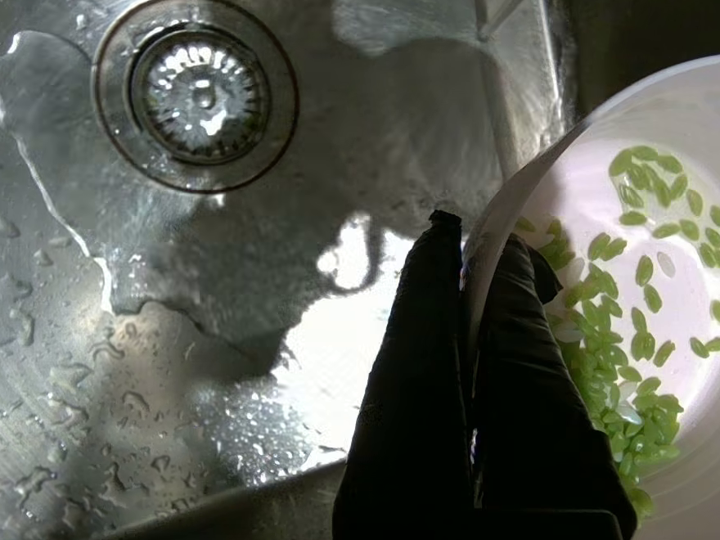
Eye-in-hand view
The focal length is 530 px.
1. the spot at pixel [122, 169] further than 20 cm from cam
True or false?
true
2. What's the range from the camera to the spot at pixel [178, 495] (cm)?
around 37.1 cm
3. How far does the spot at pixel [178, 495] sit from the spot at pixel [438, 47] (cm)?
around 34.1 cm
